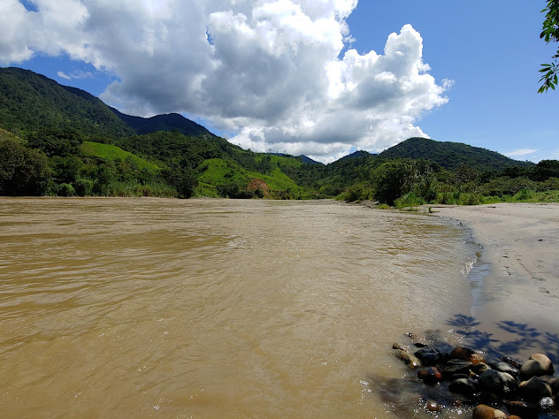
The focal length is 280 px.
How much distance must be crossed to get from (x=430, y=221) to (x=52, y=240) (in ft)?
74.1

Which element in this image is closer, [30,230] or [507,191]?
[30,230]

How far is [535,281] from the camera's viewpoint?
613 cm

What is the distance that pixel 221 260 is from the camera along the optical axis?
8.36 meters

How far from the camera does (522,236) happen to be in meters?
10.9

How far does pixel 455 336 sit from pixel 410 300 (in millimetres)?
1454

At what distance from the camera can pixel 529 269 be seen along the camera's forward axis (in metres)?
7.04

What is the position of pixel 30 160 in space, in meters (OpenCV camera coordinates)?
(-41.02, -8.06, 45.69)

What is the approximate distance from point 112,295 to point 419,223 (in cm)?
1972

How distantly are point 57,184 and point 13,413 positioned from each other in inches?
2509

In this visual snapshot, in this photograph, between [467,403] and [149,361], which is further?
[149,361]

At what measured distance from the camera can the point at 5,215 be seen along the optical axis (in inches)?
763

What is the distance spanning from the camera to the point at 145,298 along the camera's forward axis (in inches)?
209

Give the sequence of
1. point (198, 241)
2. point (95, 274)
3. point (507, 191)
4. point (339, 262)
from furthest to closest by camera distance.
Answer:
point (507, 191) → point (198, 241) → point (339, 262) → point (95, 274)

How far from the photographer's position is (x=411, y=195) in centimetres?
4112

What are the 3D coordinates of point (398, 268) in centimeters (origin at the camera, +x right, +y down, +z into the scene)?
(341, 169, 802)

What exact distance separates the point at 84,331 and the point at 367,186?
72329mm

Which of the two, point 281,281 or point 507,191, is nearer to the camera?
point 281,281

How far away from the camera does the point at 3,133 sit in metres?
77.8

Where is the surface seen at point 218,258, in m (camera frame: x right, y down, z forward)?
(-1.87, 1.52, 8.59)

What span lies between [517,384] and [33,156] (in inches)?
2445

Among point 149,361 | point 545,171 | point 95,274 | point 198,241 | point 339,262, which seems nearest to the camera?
point 149,361

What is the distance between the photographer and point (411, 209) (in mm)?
32836
